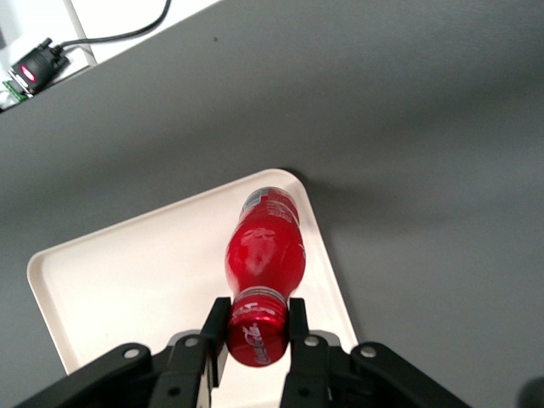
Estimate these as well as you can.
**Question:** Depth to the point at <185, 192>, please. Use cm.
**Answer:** 37 centimetres

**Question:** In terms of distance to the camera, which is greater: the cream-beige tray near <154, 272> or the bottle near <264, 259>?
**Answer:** the cream-beige tray

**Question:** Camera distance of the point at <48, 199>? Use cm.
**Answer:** 40 centimetres

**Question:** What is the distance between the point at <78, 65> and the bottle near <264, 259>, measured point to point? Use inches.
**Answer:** 15 inches

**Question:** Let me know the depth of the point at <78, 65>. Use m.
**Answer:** 0.40 metres

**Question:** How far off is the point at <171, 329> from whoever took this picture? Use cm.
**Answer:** 40 centimetres

